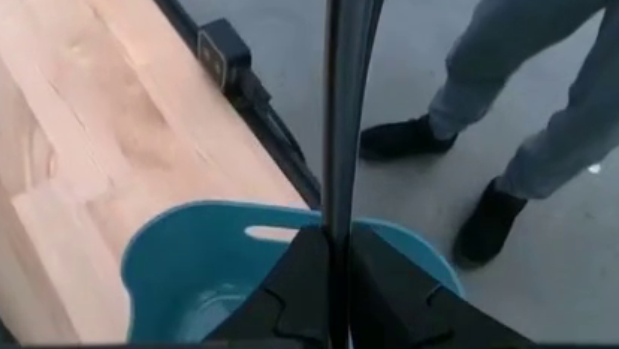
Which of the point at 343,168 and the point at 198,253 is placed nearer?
the point at 343,168

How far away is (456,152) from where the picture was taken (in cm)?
144.0

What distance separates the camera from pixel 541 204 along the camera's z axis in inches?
55.15

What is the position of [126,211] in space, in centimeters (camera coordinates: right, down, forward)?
(-14.7, 3.0, 38.3)

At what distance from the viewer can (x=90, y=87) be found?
42.9 centimetres

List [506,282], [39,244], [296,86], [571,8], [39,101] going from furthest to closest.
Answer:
1. [296,86]
2. [506,282]
3. [571,8]
4. [39,101]
5. [39,244]

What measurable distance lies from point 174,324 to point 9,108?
0.800 ft

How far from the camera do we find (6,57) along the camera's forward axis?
0.43m

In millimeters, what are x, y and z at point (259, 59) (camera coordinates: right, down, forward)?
(-159, -362, 1512)

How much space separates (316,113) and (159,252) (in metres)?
1.20

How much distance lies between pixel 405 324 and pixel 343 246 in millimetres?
32

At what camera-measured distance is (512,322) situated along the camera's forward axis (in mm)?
1240

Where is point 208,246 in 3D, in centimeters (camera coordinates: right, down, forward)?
(-6.4, 4.5, 30.6)

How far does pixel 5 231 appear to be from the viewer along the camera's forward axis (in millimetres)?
363

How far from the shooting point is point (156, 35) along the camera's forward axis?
18.25 inches

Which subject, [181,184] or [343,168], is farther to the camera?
[181,184]

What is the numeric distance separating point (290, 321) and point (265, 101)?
0.36 m

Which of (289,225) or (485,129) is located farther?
(485,129)

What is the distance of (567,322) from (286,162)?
3.764 ft

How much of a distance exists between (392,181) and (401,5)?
0.71 m

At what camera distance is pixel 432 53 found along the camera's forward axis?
1.62 meters

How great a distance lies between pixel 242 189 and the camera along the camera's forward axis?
40.5cm

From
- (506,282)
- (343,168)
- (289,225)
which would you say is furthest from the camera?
(506,282)
